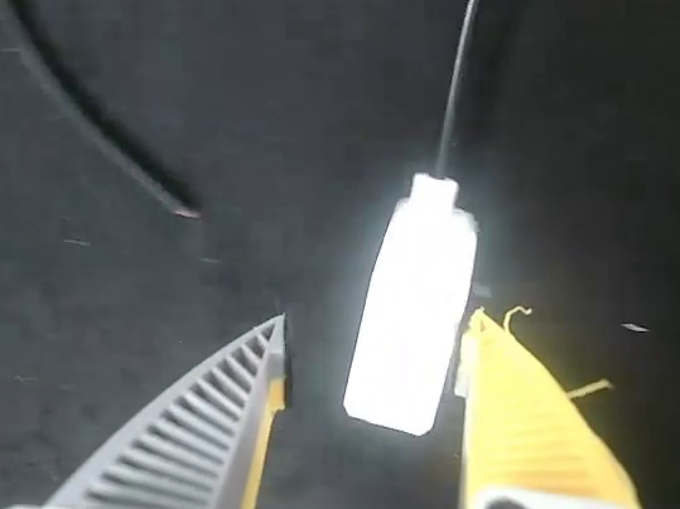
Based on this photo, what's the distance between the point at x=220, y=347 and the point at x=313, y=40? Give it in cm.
8.3 centimeters.

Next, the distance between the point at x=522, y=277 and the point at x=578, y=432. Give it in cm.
6.4 centimeters.

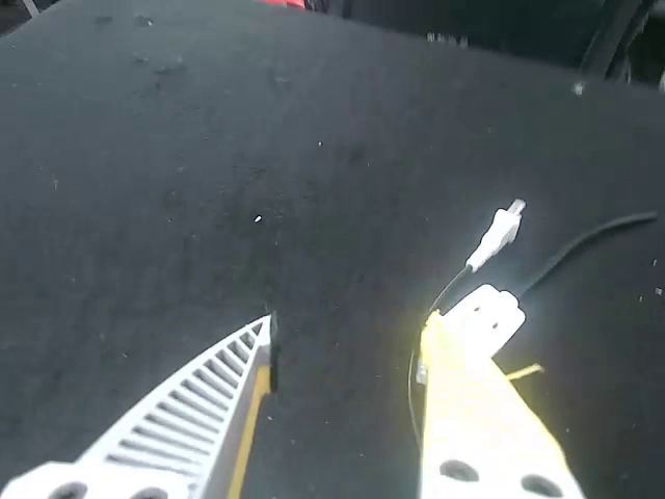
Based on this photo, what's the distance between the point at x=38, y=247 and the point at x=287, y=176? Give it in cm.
15.6 centimeters.

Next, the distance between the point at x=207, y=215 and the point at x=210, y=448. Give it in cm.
22.3 centimeters.

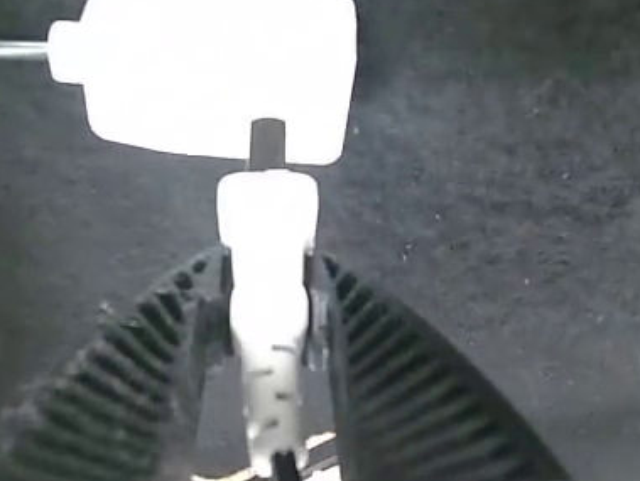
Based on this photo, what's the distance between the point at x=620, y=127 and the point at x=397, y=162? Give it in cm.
4.8 centimeters.

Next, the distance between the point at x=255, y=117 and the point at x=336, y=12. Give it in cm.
2.4 centimeters.

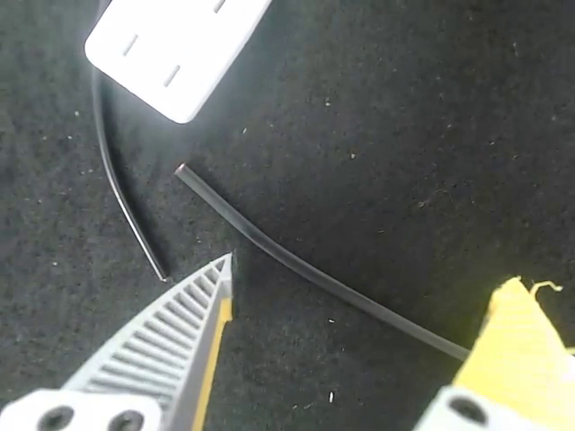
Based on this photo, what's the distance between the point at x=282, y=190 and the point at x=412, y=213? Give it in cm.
4.5 centimeters.

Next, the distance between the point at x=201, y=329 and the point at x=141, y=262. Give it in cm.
4.6 centimeters.

